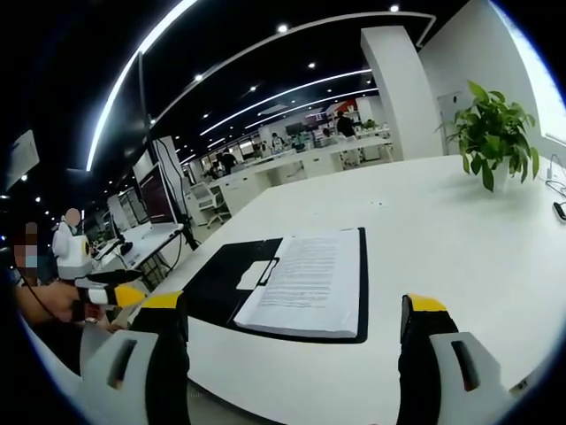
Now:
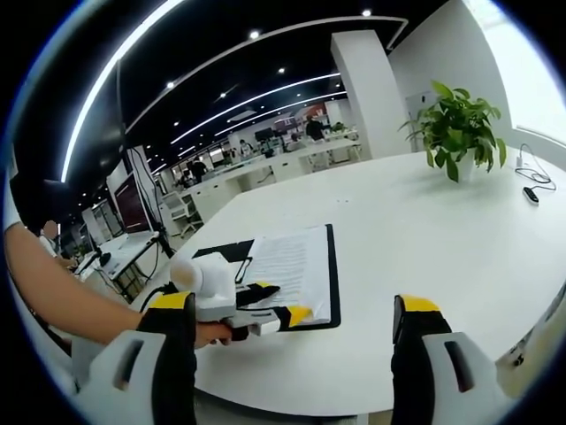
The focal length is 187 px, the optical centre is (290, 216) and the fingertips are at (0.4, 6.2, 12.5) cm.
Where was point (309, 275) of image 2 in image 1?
[338, 281]
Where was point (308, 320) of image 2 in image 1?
[333, 331]
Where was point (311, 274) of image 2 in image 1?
[340, 280]
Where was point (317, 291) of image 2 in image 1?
[346, 299]
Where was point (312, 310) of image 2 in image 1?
[339, 321]
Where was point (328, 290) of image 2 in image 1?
[357, 300]
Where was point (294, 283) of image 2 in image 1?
[321, 289]
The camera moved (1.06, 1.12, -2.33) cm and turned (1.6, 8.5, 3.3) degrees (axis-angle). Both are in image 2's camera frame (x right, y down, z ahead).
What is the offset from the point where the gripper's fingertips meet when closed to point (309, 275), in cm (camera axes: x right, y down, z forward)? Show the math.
In image 1: (338, 281)
Lens distortion: small
Without the rotation = (338, 281) rotated by (-1.6, -8.5, -3.3) degrees = (313, 283)
Disparity in y = 283 − 275 = 8 px, too small to triangulate
Estimated depth ≈ 34.7 cm
Right of the camera ≈ 3.6 cm
Down from the camera ≈ 11.4 cm
Offset = (right, down, depth) − fingertips = (3.6, 11.4, 34.7) − (0.4, 6.2, 12.5) = (3.2, 5.2, 22.2) cm
Would the fingertips close on that exact spot? no
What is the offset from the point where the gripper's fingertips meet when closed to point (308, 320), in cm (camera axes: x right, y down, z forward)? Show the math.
In image 1: (333, 331)
Lens distortion: too large to triangulate
Estimated depth ≈ 25.5 cm
Right of the camera ≈ 2.7 cm
Down from the camera ≈ 15.9 cm
Offset = (right, down, depth) − fingertips = (2.7, 15.9, 25.5) − (0.4, 6.2, 12.5) = (2.3, 9.7, 13.0) cm
Would the fingertips close on that exact spot? no
